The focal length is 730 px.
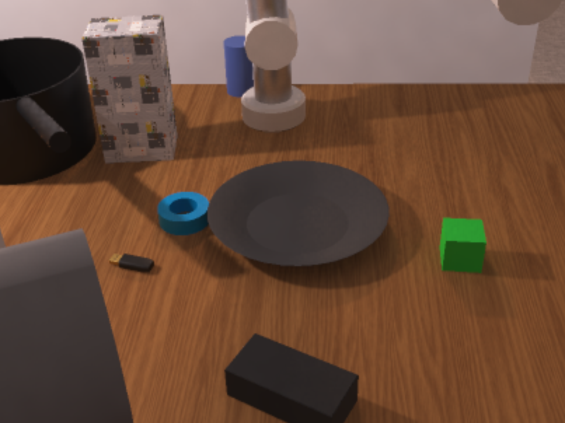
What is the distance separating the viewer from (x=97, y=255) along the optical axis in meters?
0.77

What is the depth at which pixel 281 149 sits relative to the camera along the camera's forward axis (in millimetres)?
944

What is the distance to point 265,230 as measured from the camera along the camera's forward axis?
79.6cm

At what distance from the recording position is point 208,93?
1082 mm

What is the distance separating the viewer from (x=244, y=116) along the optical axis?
98.9 cm

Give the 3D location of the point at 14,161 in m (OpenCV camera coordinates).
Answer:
(-0.327, -0.060, 0.872)

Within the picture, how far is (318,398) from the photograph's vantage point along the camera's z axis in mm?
572

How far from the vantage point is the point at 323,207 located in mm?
828

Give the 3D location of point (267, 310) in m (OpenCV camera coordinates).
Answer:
(-0.015, 0.094, 0.700)

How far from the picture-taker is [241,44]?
103.3cm

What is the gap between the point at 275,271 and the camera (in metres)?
0.75
